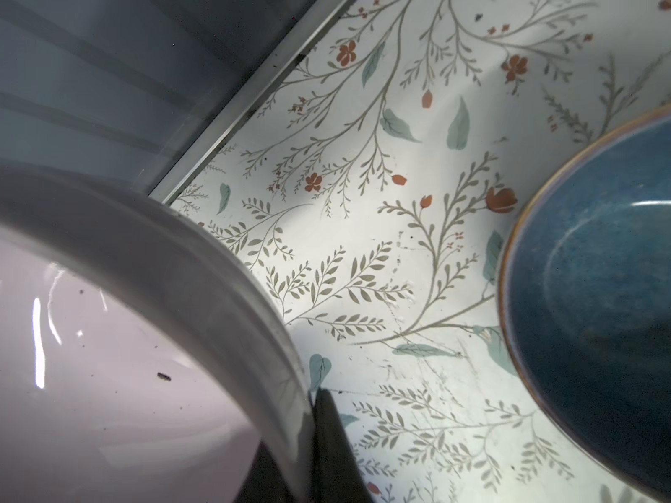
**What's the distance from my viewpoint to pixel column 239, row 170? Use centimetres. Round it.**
Roughly 25 centimetres from the viewpoint.

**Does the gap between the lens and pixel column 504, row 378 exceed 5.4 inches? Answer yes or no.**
yes

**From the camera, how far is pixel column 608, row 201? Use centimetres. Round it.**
Roughly 16 centimetres.

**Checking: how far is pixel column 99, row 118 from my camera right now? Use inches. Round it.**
Maybe 8 inches.

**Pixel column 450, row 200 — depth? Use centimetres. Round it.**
The depth is 20 centimetres.

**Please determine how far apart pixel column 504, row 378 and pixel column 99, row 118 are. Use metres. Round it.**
~0.35 metres

